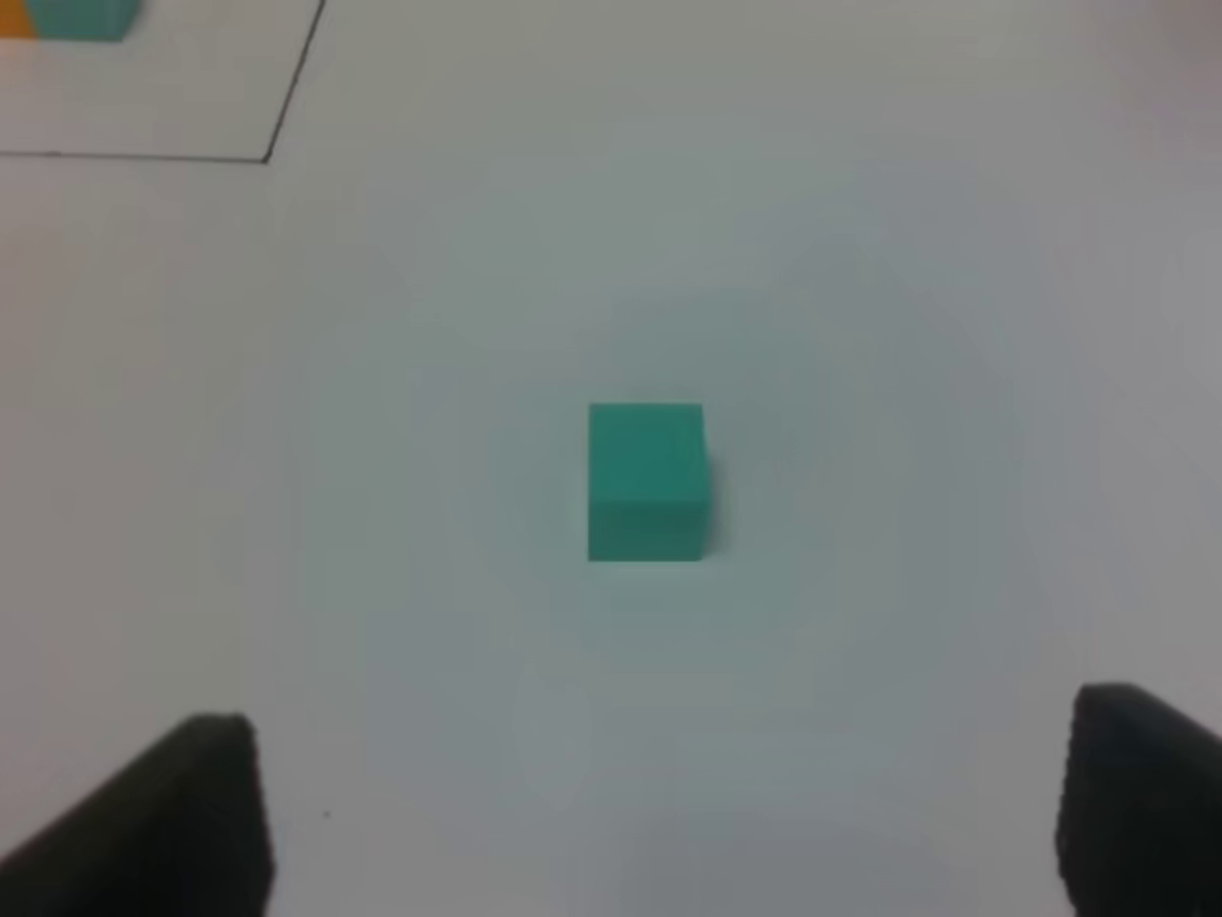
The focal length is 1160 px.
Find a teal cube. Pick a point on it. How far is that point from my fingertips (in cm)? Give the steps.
Where the fingertips would meet: at (638, 749), depth ≈ 12.0 cm
Teal cube: at (648, 484), depth ≈ 38.5 cm
Ahead = object depth − fingertip depth = 38.5 − 12.0 = 26.5 cm
Right of the fingertips ≈ 0.9 cm
Down from the fingertips ≈ -2.2 cm
Straight-line distance = √(ahead² + right² + down²) = √(26.5² + 0.9² + (-2.2)²) = 26.6 cm
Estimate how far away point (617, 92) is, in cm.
57.1
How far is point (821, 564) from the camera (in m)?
0.410
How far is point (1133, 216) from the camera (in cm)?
52.9
